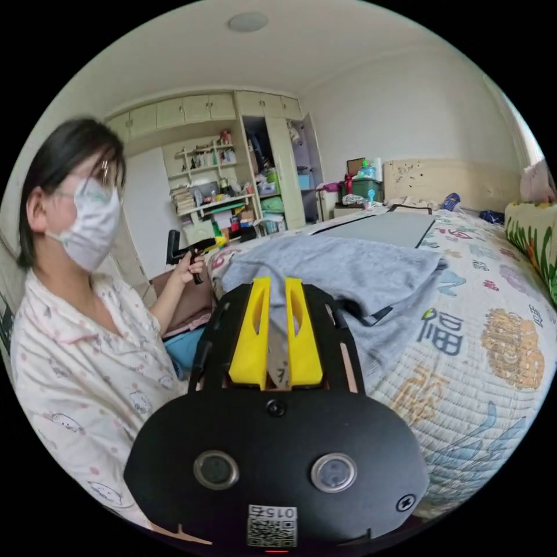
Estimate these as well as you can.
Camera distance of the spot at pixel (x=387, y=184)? 2.14m
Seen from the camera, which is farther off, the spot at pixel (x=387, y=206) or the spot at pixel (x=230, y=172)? the spot at pixel (x=230, y=172)
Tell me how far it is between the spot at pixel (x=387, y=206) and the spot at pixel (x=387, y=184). 0.67m
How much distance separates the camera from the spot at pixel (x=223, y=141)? 2.73m
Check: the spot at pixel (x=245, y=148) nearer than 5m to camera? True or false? true
